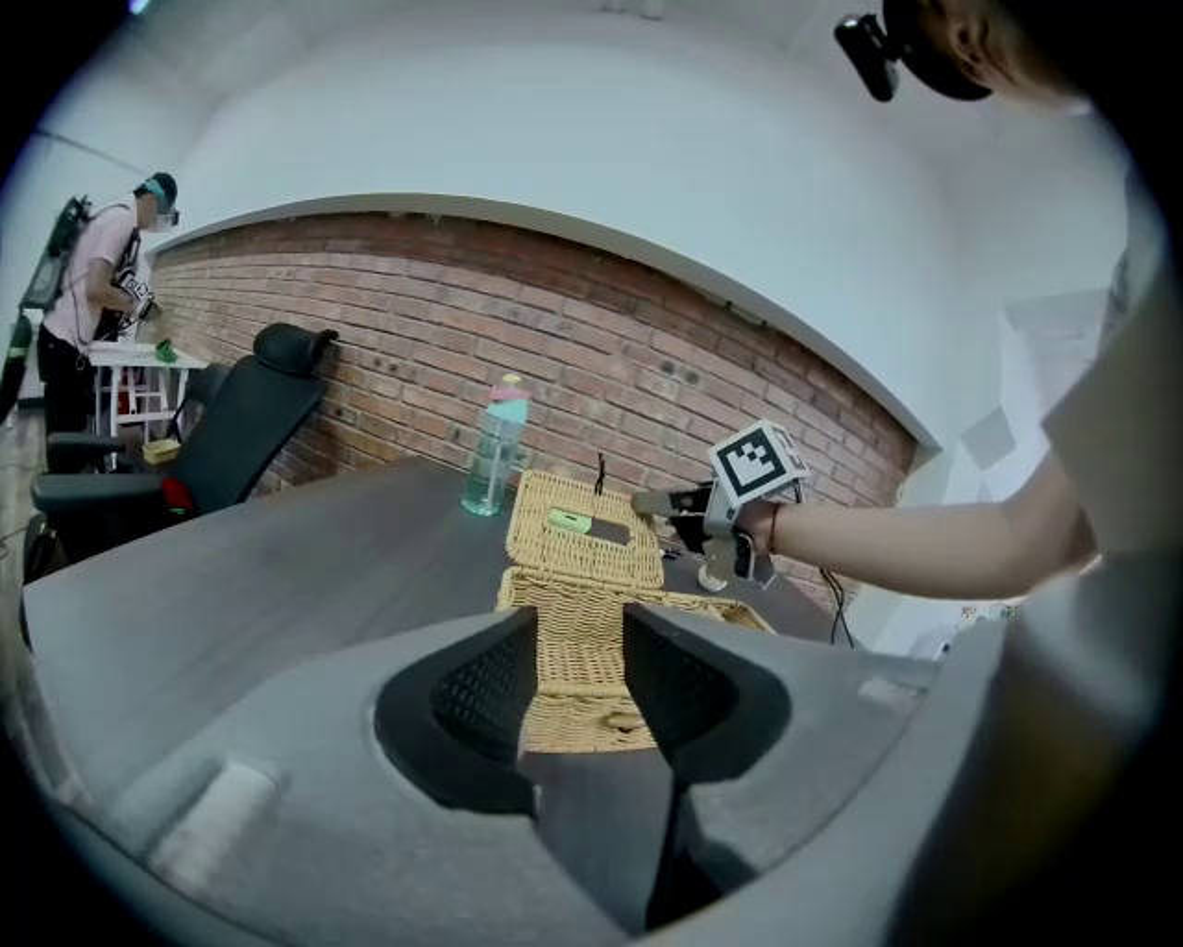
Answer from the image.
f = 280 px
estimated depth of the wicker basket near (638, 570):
30.3cm.
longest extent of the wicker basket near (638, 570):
17.8cm.
